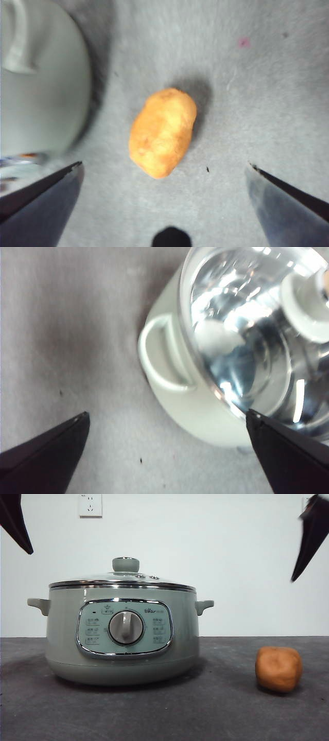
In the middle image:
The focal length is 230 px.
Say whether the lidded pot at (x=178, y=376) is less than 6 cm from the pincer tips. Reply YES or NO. NO
